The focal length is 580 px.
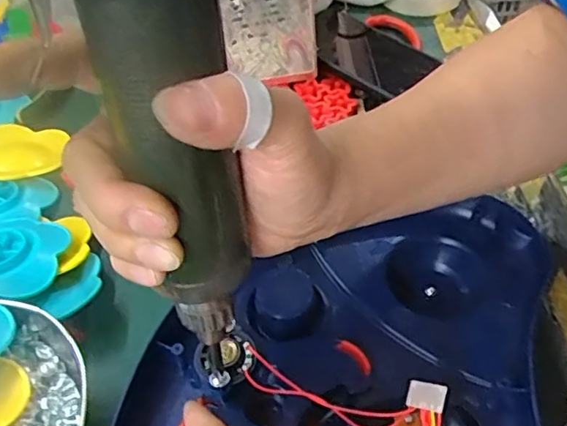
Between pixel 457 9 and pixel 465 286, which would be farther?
pixel 457 9

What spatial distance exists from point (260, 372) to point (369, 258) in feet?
0.316

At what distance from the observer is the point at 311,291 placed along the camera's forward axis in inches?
12.66

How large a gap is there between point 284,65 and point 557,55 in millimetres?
241

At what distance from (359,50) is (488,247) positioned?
0.334 metres

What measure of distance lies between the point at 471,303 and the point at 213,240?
178 millimetres

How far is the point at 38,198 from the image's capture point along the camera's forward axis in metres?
0.418

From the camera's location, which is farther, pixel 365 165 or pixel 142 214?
pixel 365 165

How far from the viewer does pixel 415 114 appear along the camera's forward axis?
272mm

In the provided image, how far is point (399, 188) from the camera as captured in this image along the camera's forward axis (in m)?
0.262

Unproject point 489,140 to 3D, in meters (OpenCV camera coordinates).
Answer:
(0.100, -0.035, 0.285)

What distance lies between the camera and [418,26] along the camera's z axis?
573 mm

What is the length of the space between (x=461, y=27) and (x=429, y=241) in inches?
11.46

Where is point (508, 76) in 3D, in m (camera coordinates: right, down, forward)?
(0.109, -0.066, 0.284)

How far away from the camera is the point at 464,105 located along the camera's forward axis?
0.902 feet

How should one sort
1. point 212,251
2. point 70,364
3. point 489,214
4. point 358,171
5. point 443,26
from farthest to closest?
point 443,26 → point 489,214 → point 70,364 → point 358,171 → point 212,251

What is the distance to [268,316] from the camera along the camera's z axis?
306mm

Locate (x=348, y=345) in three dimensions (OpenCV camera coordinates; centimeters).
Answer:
(3.4, 6.9, 30.1)

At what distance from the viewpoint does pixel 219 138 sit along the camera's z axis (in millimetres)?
171

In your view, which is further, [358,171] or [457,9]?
[457,9]

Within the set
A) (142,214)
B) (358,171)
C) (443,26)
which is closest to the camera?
(142,214)

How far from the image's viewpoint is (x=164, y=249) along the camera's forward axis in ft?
0.640

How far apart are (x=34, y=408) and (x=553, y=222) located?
337 mm
